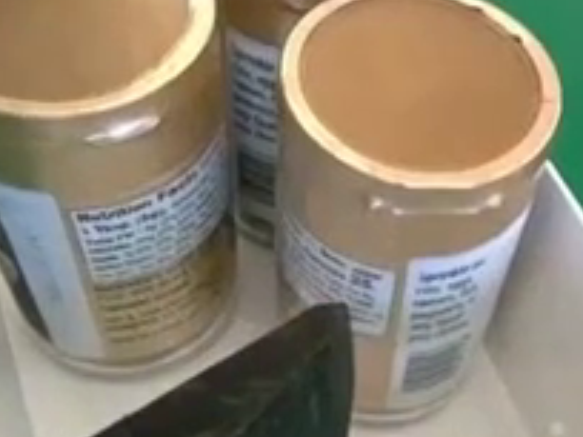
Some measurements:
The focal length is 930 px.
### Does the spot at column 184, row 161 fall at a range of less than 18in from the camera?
Yes.

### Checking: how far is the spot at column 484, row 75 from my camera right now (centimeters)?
About 19.8cm.

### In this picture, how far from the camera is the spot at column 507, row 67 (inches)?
About 7.8in.

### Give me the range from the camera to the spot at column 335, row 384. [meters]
About 0.097m.

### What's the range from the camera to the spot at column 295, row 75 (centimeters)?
About 19.0cm.

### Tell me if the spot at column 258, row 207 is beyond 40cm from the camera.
No.

